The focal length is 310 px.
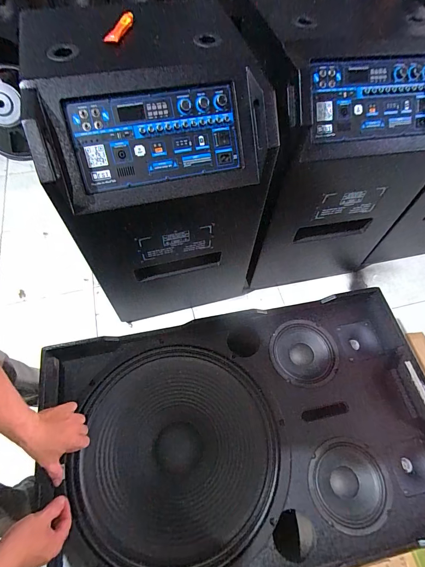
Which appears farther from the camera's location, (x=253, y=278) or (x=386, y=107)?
(x=253, y=278)

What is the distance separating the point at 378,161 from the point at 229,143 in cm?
44.5

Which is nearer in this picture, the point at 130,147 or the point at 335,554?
the point at 335,554

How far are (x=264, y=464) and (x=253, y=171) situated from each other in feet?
2.18

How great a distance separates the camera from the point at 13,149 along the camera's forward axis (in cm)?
161.0

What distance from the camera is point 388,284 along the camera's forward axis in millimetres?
1423

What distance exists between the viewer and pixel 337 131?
826 millimetres

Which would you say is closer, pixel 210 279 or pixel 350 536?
pixel 350 536

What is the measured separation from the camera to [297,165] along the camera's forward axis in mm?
819

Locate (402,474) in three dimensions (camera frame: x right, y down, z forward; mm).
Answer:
(383, 384, 609)

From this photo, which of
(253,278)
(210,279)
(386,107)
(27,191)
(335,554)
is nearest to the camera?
(335,554)

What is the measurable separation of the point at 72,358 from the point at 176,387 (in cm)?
24.1

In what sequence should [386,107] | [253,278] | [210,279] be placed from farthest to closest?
1. [253,278]
2. [210,279]
3. [386,107]

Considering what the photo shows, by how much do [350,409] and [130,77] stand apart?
86.1cm

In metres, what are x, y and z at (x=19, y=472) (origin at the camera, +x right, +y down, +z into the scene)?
(-0.774, 0.762, 1.234)

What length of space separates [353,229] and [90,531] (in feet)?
3.72

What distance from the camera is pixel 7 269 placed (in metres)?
1.39

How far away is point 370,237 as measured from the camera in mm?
1176

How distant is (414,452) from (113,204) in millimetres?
843

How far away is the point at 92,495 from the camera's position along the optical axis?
58.2 centimetres

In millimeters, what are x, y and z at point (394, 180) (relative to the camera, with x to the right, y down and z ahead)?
(558, -315, 950)

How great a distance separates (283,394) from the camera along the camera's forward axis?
2.206 ft

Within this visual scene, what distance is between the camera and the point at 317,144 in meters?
0.80
